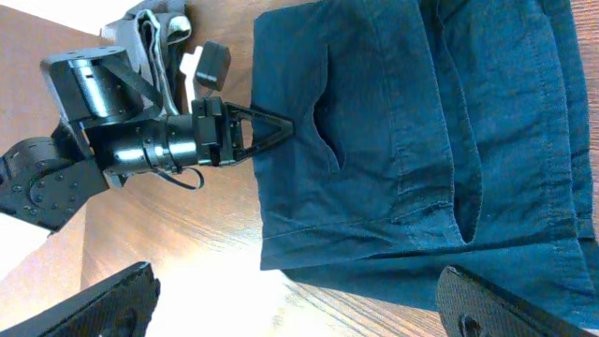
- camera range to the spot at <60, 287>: 86.7 cm
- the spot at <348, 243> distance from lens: 30.2 cm
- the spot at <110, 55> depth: 26.2 cm
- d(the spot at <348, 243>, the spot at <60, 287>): 96.5 cm
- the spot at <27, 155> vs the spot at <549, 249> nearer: the spot at <549, 249>
